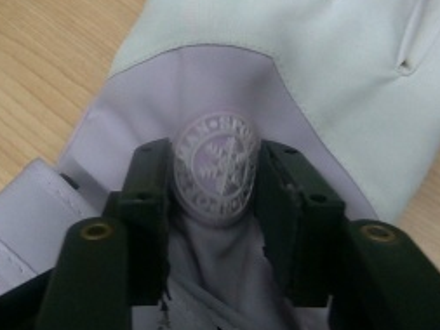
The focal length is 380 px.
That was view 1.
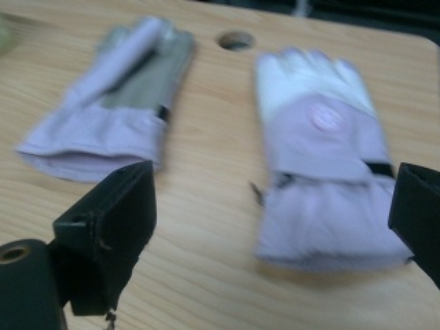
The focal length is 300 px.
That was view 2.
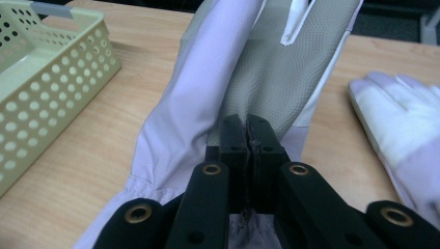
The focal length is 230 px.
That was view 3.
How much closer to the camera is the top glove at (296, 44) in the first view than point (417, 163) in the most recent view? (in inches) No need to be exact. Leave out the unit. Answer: 4
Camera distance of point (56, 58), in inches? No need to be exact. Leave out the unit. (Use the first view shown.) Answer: 7
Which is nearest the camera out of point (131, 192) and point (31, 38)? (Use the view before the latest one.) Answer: point (131, 192)
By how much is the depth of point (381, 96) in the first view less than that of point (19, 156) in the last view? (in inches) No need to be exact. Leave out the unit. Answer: 6
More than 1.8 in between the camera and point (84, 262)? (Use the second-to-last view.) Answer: Yes.
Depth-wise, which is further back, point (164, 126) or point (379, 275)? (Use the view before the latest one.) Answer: point (164, 126)
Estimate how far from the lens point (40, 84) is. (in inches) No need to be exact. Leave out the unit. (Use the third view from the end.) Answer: 7
